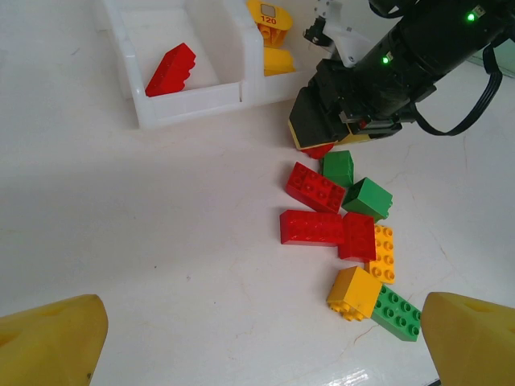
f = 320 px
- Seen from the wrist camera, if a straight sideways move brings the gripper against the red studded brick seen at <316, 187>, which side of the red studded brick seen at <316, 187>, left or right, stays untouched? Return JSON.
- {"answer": "right"}
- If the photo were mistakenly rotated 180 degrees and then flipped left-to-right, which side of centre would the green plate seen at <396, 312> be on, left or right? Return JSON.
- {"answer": "right"}
